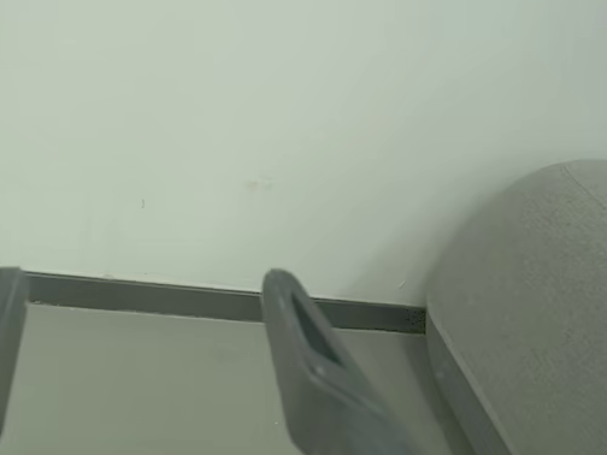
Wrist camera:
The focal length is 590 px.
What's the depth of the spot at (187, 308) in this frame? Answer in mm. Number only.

770

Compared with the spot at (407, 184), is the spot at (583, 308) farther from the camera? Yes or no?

No

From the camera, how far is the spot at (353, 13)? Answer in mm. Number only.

611

